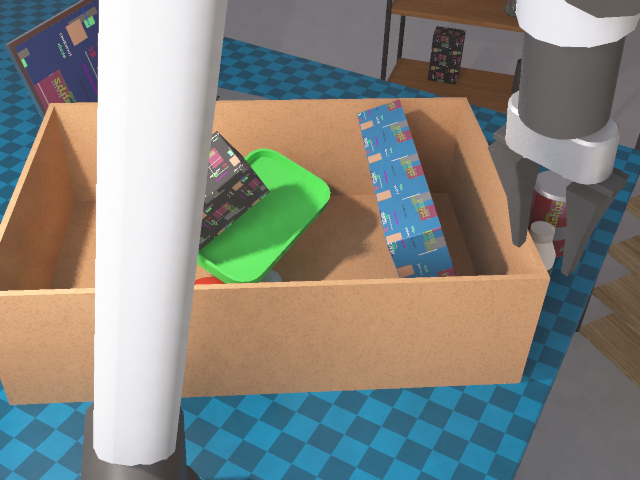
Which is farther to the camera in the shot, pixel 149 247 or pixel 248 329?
pixel 248 329

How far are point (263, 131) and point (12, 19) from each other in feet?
2.977

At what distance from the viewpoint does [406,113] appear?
112.1 cm

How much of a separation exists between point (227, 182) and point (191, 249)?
0.353 meters

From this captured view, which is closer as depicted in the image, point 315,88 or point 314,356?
point 314,356

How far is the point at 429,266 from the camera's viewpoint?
0.881 metres

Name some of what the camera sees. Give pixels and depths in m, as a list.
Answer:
- box (403, 195): 0.909 m

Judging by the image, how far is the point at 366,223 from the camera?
1151mm

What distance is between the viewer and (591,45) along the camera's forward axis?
1.428ft

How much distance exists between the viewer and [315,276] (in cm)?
105.4

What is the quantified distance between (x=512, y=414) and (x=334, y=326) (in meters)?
0.239

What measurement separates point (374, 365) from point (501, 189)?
272mm

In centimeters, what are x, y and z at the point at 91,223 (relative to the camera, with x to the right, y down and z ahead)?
(-34.1, -2.5, 113.3)

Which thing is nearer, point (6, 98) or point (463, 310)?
point (463, 310)

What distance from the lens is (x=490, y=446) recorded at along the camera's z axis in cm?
84.5

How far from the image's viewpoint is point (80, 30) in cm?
127.5

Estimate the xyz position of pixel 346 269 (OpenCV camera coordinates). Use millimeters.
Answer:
(37, 41, 1067)

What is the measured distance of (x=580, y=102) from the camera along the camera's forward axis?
47.2 centimetres
